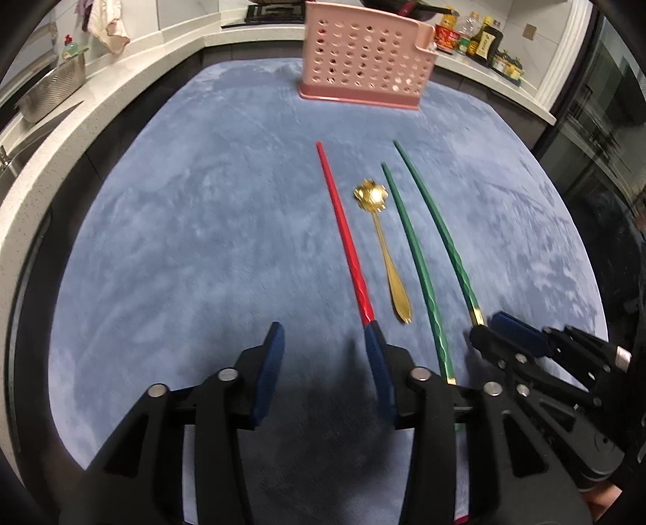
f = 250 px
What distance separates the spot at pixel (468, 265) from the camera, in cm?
Its depth is about 18.7 centimetres.
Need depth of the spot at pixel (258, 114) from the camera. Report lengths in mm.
260 millimetres or so.
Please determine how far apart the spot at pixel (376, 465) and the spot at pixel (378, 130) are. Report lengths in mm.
Roughly 325 millimetres.
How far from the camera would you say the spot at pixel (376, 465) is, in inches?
It's roughly 4.4 inches from the lens.
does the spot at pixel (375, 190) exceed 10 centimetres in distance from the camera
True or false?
True.
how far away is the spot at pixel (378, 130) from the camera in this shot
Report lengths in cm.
26.5 centimetres from the camera.
